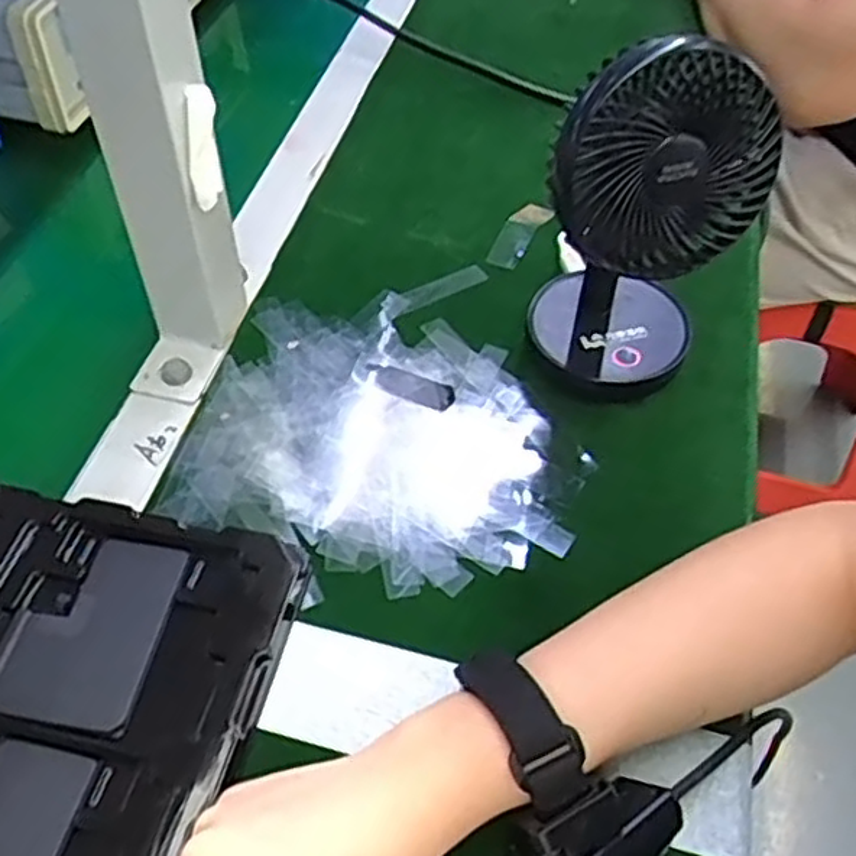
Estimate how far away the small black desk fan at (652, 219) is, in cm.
46.5
